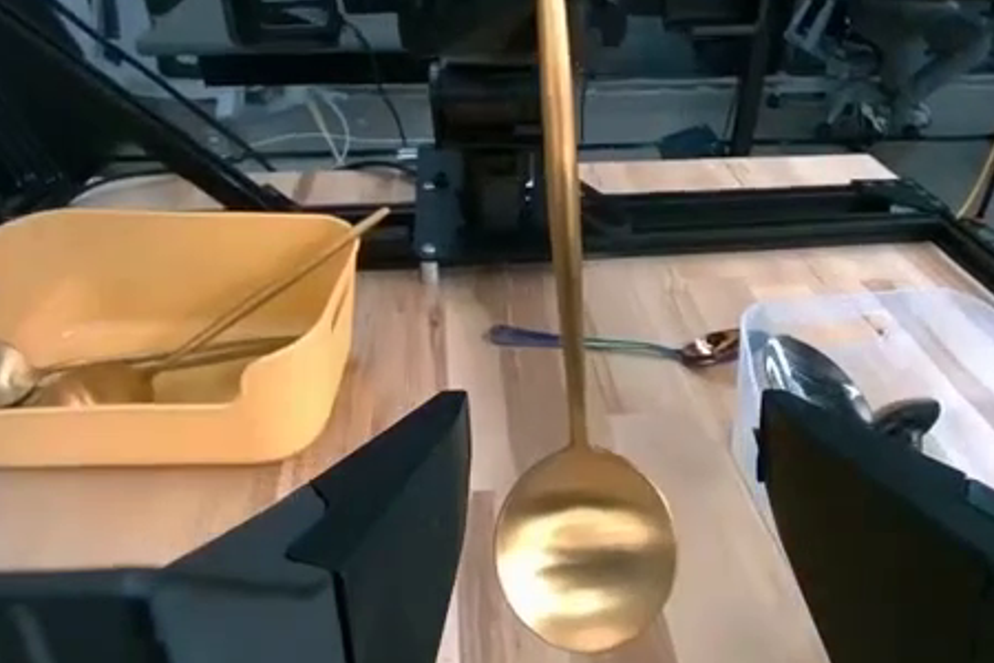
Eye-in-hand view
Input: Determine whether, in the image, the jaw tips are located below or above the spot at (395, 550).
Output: above
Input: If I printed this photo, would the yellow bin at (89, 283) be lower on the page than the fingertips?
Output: no
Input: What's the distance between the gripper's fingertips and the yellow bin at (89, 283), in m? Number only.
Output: 0.441
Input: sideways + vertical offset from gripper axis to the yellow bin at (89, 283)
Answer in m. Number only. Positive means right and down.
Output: -0.297, 0.092
